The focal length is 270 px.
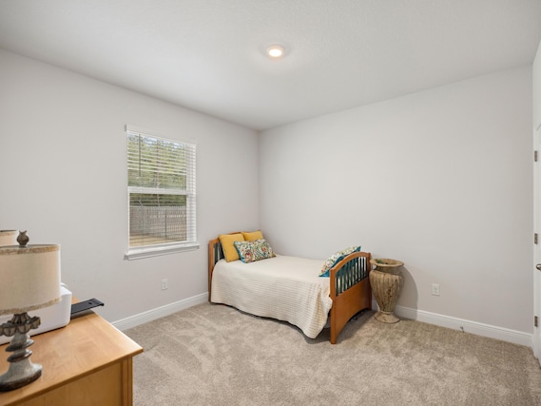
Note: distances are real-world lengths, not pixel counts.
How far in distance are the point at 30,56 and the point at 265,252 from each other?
311 cm

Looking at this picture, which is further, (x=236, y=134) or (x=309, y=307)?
(x=236, y=134)

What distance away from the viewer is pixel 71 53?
2319mm

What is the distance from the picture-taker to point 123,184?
9.67ft

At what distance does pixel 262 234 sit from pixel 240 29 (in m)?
3.09

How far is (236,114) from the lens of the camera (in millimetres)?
3741

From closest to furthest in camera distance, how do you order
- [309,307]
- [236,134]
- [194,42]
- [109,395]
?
1. [109,395]
2. [194,42]
3. [309,307]
4. [236,134]

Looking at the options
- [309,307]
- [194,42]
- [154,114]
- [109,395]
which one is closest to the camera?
[109,395]

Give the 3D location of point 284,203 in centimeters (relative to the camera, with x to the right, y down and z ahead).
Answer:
(23, 0, 419)

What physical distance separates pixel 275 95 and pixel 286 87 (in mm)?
254

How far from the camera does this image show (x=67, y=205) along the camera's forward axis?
8.45 ft

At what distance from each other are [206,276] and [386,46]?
3.30 metres

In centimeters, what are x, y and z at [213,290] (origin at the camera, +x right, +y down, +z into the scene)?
(-74, 115, 360)

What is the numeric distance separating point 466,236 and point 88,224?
3740 millimetres

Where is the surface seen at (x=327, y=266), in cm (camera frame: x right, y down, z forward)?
(61, 68, 285)

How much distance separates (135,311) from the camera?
119 inches

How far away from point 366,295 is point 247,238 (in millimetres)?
1820

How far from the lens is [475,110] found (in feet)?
8.47

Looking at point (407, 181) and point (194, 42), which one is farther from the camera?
point (407, 181)

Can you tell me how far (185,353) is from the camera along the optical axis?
2.41 meters

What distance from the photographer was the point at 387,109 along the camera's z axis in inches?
124

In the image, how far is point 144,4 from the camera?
175 centimetres

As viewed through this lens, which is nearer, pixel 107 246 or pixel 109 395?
pixel 109 395
